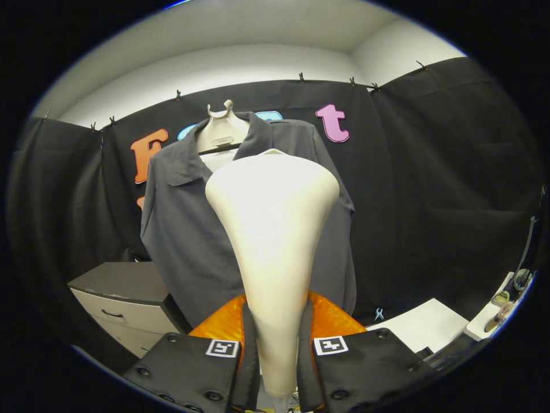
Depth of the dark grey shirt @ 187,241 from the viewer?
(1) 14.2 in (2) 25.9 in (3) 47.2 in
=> (1)
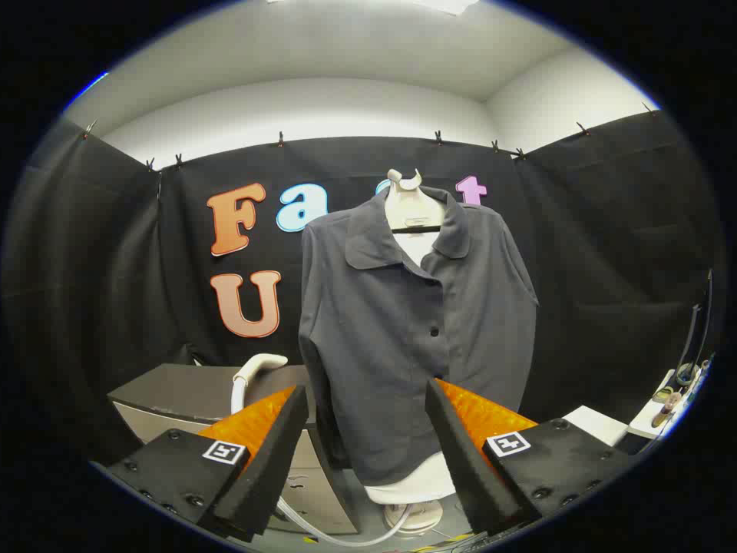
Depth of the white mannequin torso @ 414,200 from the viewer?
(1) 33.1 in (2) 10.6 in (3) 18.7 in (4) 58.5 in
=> (3)
